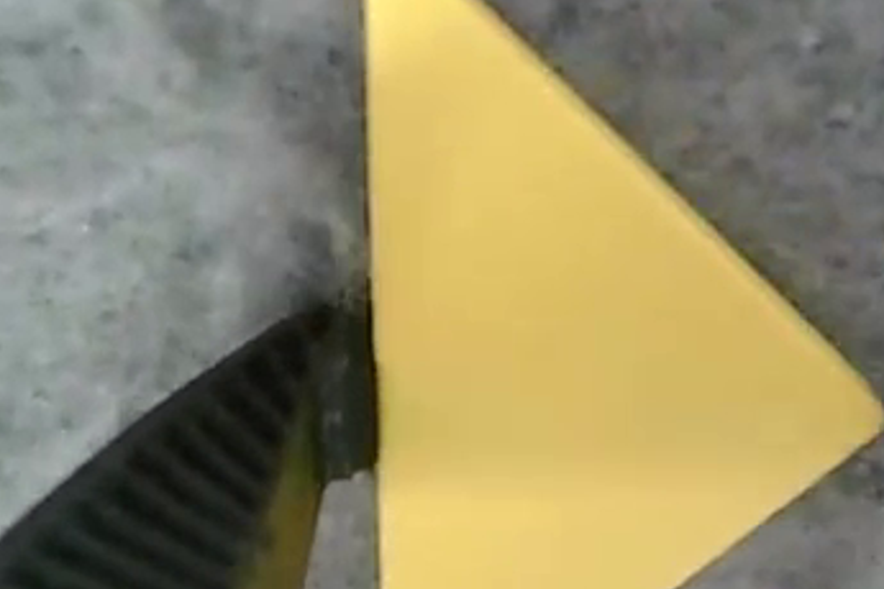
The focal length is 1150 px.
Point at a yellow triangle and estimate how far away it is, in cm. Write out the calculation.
Pixel: (603, 398)
Opposite edges: (376, 340), (808, 327)
Size in the image = √((808 - 376)² + (340 - 327)²) = 432 px
True size ≈ 4.2 cm
Depth = focal length × true size / size in the image = 1150 × 4.2 / 432 = 11.2 cm
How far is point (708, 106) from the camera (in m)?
0.108
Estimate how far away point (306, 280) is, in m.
0.114
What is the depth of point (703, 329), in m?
0.110
